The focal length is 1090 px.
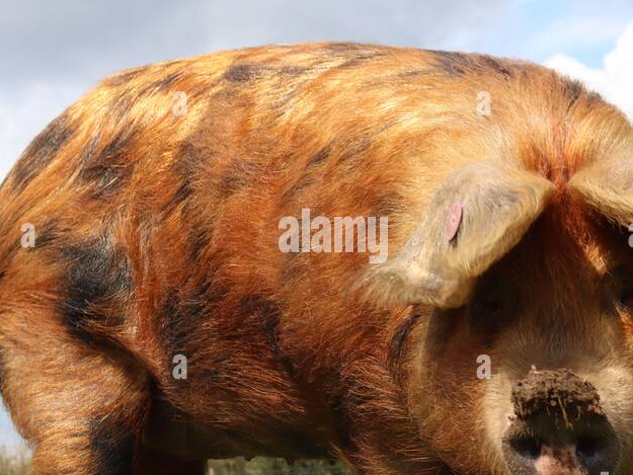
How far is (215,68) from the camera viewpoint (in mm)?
4576

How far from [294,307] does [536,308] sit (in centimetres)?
107

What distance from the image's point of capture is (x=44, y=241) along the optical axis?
177 inches

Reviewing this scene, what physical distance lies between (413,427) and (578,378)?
0.87 m

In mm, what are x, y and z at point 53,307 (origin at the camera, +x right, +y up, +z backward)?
(-1064, -283, -4403)

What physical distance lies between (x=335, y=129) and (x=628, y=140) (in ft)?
3.44

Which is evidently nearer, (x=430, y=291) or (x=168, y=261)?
(x=430, y=291)

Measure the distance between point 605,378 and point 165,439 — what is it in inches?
89.3

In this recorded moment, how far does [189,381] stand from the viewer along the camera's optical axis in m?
4.21

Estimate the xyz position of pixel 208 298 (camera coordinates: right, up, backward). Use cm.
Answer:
(-41, -23, -409)

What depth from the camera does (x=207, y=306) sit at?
409 centimetres

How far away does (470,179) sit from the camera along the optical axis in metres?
2.99

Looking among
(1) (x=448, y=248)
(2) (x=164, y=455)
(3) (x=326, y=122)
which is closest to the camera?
(1) (x=448, y=248)

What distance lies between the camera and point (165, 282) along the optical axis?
13.8 feet

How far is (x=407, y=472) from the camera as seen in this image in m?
3.60

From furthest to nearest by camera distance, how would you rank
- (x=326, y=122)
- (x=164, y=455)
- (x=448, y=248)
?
(x=164, y=455) → (x=326, y=122) → (x=448, y=248)

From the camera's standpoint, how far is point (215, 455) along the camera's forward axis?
4601 mm

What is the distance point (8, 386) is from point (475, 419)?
2.19 m

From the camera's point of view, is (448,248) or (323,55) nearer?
(448,248)

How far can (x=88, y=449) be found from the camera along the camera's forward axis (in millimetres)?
4248

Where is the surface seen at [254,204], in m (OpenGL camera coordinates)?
(-0.23, 0.12, -4.01)

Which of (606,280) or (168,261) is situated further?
(168,261)

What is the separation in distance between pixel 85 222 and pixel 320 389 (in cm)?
127
